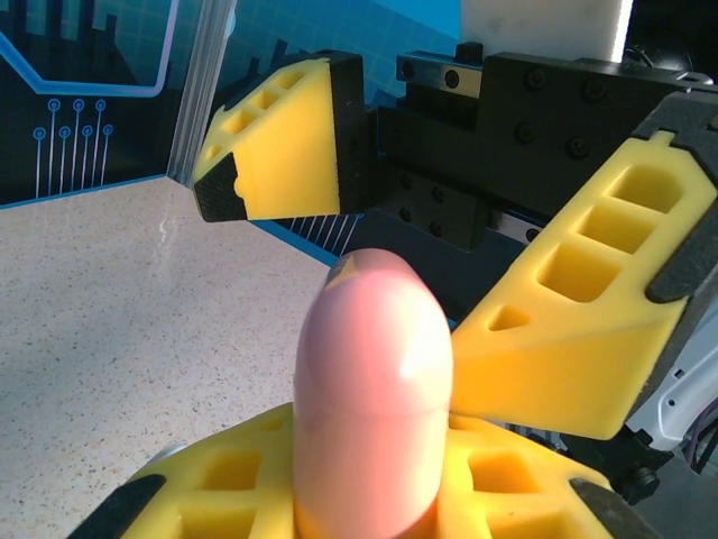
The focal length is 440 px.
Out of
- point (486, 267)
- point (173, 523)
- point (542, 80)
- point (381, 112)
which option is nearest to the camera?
point (173, 523)

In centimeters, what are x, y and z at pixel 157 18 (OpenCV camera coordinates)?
(-30.6, -38.0, 65.7)

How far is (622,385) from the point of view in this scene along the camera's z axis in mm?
72

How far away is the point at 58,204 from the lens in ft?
1.998

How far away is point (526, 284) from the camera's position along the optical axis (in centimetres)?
7.5

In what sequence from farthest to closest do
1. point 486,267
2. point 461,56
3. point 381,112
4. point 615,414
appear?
point 486,267 > point 381,112 > point 461,56 > point 615,414

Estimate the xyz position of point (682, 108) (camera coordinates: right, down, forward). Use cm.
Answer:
(6.5, -3.2, 8.7)

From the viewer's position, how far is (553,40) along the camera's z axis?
126 millimetres

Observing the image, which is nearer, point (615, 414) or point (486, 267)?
point (615, 414)

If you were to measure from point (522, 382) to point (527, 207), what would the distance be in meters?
0.091

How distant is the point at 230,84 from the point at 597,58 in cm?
77.7

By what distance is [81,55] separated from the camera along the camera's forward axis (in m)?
0.581

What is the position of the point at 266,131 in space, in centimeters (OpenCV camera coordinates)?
(-2.9, -4.3, 13.6)

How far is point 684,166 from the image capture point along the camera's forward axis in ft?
0.257

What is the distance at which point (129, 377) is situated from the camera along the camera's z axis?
41.9cm

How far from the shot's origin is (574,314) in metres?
0.069

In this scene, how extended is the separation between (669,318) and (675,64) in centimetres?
15.6

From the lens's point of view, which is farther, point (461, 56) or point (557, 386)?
point (461, 56)

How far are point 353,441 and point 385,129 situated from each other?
142 mm

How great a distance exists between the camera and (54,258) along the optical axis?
0.516 m

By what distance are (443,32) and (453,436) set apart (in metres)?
0.703

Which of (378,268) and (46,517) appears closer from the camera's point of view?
(378,268)

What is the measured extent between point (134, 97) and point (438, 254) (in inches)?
22.11
